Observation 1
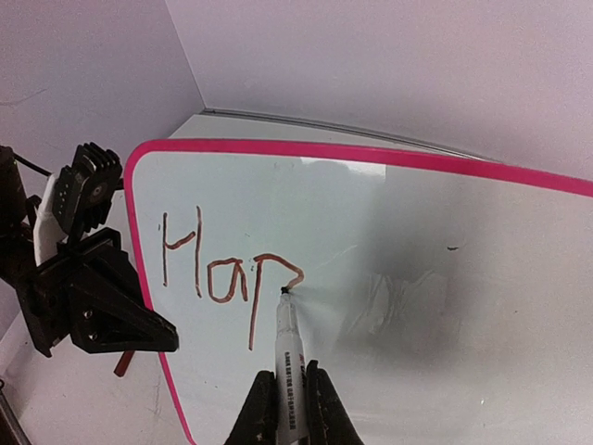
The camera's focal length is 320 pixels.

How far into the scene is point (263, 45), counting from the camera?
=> 0.556 m
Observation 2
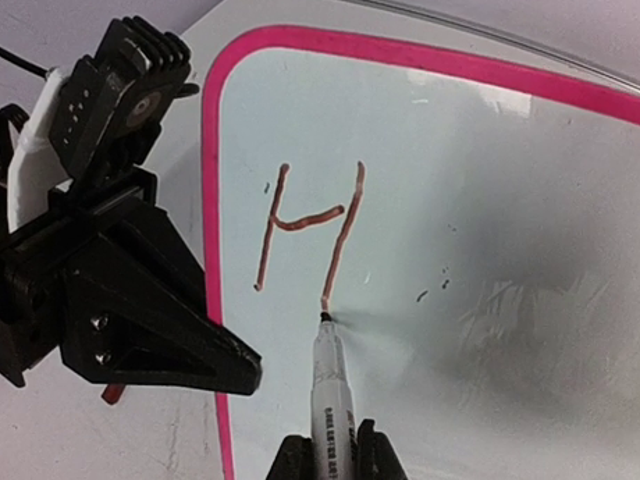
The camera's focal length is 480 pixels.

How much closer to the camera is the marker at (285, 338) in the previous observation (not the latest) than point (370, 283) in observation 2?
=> 0.028 m
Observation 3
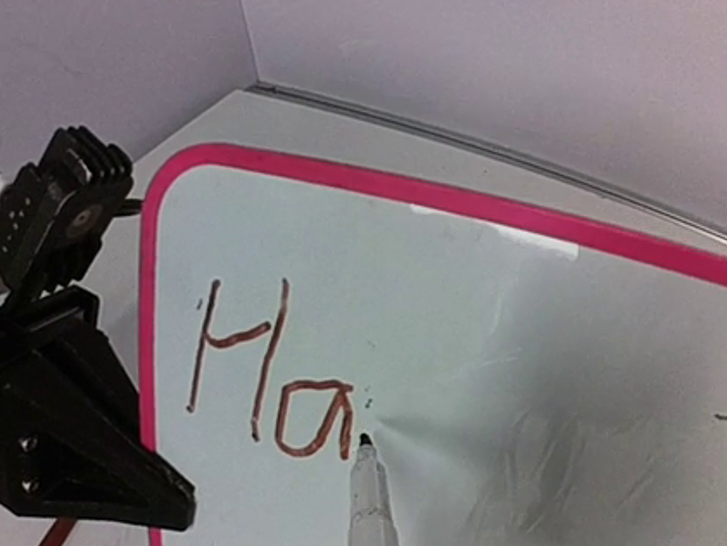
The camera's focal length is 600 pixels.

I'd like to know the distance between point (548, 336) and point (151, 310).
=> 0.117 m
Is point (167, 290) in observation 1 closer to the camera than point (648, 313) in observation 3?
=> No
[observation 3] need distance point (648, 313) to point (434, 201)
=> 0.055 m
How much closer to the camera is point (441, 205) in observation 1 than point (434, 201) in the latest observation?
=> 0.025 m
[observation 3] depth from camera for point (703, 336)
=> 0.117 m
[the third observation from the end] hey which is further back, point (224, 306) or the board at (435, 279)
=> Point (224, 306)
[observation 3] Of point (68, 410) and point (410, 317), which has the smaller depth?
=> Point (410, 317)
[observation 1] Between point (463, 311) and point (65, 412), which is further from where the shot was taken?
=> Point (65, 412)
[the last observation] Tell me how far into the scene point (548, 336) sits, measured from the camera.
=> 0.132 m
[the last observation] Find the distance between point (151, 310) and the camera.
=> 0.176 m
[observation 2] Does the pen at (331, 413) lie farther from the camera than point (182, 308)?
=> No
